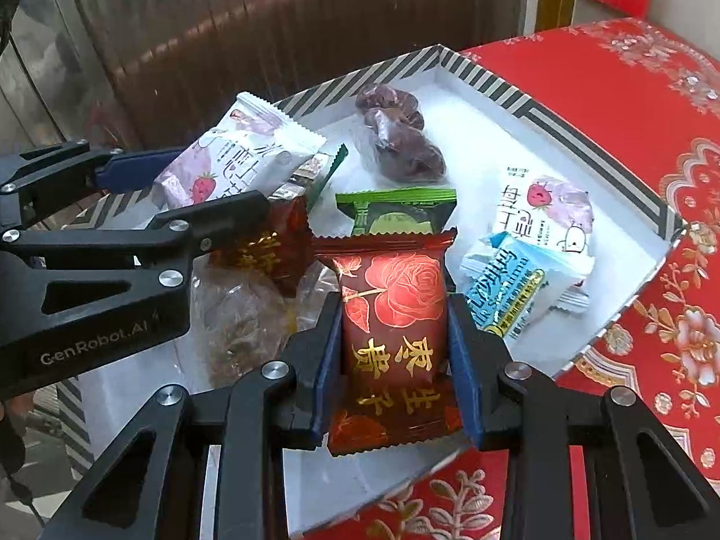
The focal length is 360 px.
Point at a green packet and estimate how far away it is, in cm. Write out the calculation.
Position in the image: (399, 210)
Endpoints: (343, 212), (453, 209)
Size in the image = √((453 - 343)² + (212 - 209)²) = 110 px
True size ≈ 5.4 cm
Depth = focal length · true size / size in the image = 360 · 5.4 / 110 = 17.7 cm
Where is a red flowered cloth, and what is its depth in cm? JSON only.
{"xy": [680, 103], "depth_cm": 27.3}
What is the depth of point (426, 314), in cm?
10.6
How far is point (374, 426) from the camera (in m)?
0.096
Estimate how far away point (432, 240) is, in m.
0.123
